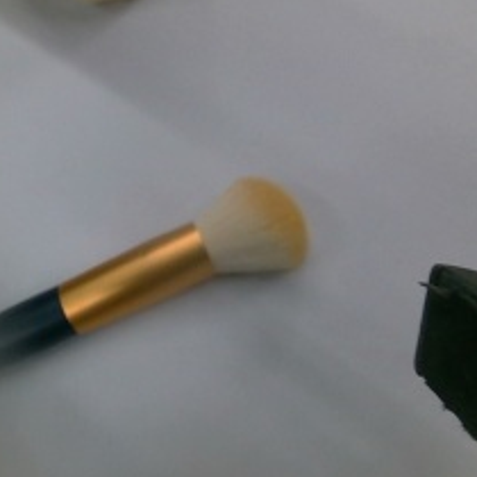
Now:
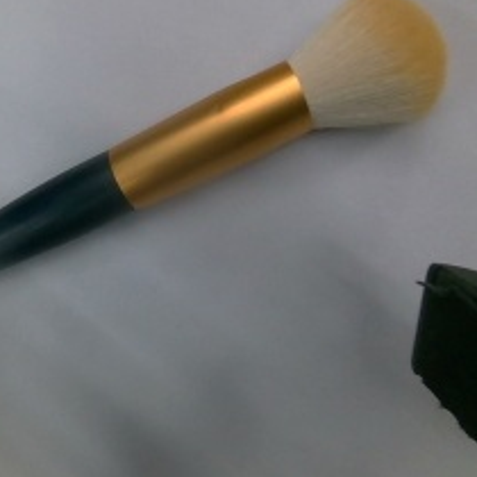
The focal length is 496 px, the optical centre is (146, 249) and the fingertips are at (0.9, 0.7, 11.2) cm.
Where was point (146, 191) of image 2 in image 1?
[86, 318]
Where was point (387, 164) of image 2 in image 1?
[278, 302]
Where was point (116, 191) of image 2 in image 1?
[62, 318]
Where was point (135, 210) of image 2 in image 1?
[77, 334]
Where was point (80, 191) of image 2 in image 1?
[34, 316]
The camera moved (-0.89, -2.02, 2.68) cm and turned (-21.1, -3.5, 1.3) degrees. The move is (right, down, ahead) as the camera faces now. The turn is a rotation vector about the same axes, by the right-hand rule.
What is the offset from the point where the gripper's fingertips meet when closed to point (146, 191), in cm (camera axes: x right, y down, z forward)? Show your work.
Match in image 1: (86, 318)
Lens distortion: small
Corrected for the turn = (86, 318) rotated by (21.1, 3.5, -1.3) degrees = (116, 134)
Parallax in y = 134 − 191 = -57 px
Pixels from centre = 134 − 249 = -115 px
Depth = (focal length × move down − pixels from centre × move ahead) / parallax = (496 × (-2.02) − (-115) × 2.68) / (-57) = (-1001.92 − (-308.2)) / (-57) = -693.72 / (-57) = 12.2 cm
Right of the camera = (x − centre x) × depth / focal length = (146 − 146) × 12.2 / 496 = 0.0 cm
Down from the camera = (y − centre y) × depth / focal length = (191 − 249) × 12.2 / 496 = -1.4 cm
From the fingertips = (right, down, depth) − fingertips = (0.0, -1.4, 12.2) − (0.9, 0.7, 11.2) = (-0.9, -2.1, 1.0) cm
Between the fingers? maybe
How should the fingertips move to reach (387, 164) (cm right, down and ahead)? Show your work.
Match in image 1: (278, 302)
Lens distortion: small
Corrected for the turn = (278, 302) rotated by (21.1, 3.5, -1.3) degrees = (315, 112)
Parallax in x = 315 − 387 = -72 px
Pixels from centre = 315 − 146 = 169 px
Depth = (focal length × move right − pixels from centre × move ahead) / parallax = (496 × (-0.89) − 169 × 2.68) / (-72) = (-441.44 − 452.92) / (-72) = -894.36 / (-72) = 12.4 cm
Right of the camera = (x − centre x) × depth / focal length = (387 − 146) × 12.4 / 496 = 6.0 cm
Down from the camera = (y − centre y) × depth / focal length = (164 − 249) × 12.4 / 496 = -2.1 cm
From the fingertips = (right, down, depth) − fingertips = (6.0, -2.1, 12.4) − (0.9, 0.7, 11.2) = (5.1, -2.8, 1.2) cm
Between the fingers? no
